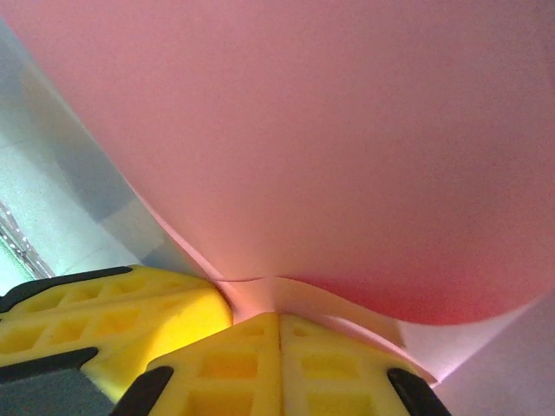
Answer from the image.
Which of point [173, 165] and point [85, 196] is at the greater distance from the camera?
point [85, 196]
Measure the straight-line distance from point [336, 339] to point [156, 345]. I need it in centimeters.
4.6
Estimate the distance from the camera to point [156, 345]. I need it in centimeters.
8.7
